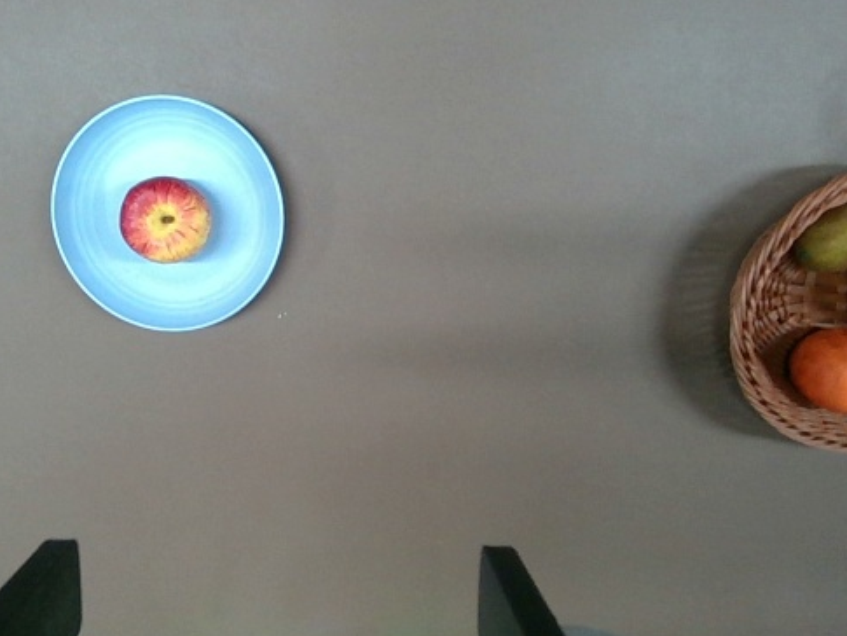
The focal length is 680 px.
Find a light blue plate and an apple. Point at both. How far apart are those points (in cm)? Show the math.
Light blue plate: at (140, 138), depth: about 57.5 cm
Apple: at (165, 212), depth: about 53.0 cm
Offset across the image: about 7.7 cm
Depth offset = 57.5 - 53.0 = 4.5 cm
Distance = sqrt(offset across the image^2 + depth offset^2) = sqrt(7.7^2 + 4.5^2) = 8.9 cm
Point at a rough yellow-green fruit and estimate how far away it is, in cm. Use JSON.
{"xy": [839, 241], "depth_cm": 52.1}
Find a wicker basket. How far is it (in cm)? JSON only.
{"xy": [781, 299], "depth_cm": 58.5}
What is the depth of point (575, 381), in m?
0.626
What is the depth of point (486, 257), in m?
0.597
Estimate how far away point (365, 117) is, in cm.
56.9
